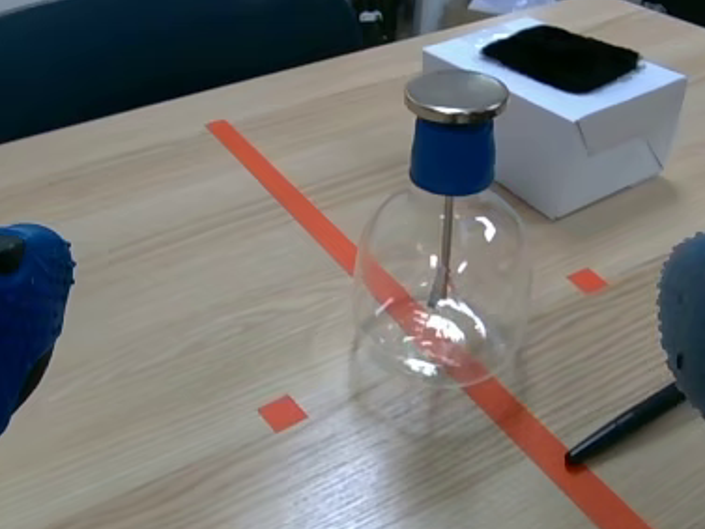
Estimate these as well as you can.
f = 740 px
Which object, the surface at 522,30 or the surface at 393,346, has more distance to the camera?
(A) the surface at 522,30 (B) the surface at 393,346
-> A
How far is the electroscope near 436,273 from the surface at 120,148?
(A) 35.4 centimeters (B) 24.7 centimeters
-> A
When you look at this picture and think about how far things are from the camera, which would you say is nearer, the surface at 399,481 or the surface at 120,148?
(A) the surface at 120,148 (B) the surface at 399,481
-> B
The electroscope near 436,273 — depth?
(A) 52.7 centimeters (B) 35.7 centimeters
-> B
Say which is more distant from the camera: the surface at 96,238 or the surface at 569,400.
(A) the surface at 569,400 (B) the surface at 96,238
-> B
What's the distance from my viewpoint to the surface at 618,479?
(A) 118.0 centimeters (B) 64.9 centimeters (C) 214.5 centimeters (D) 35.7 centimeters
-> D
